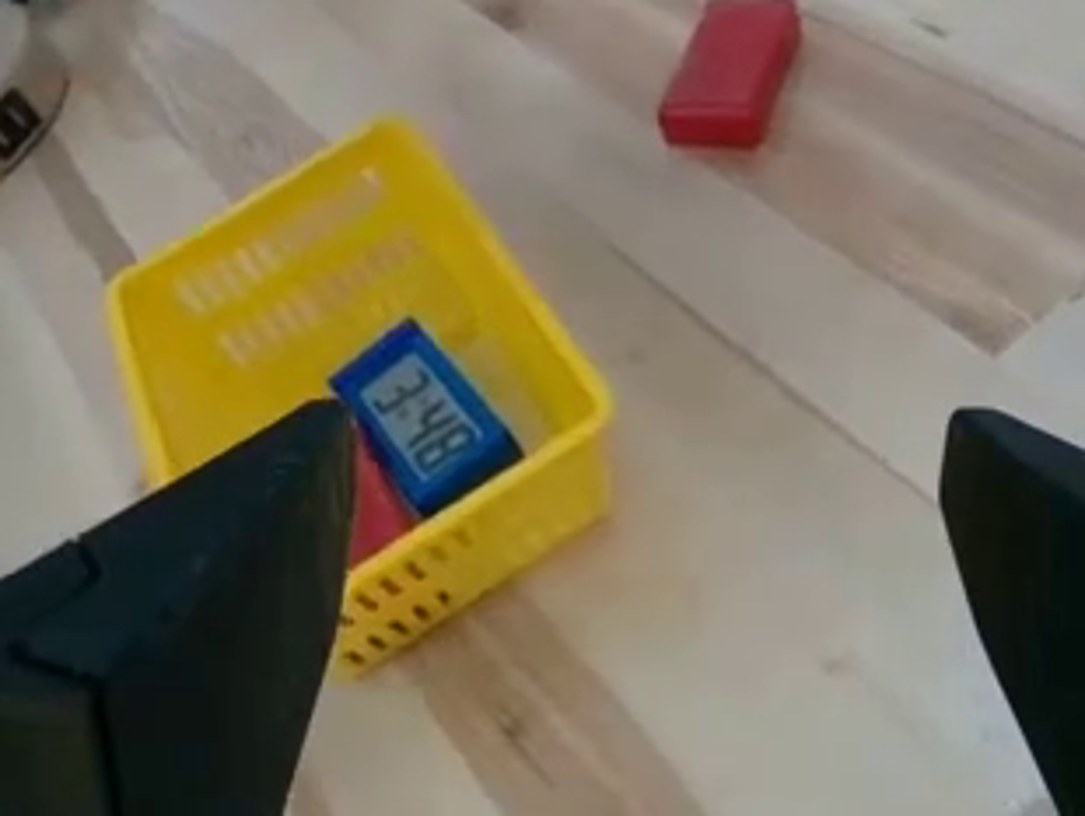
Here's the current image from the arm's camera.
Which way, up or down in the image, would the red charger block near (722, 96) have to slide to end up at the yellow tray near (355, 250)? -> Down.
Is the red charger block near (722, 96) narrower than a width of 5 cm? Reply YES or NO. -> YES.
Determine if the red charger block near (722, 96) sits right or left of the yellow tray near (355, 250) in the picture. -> Right.
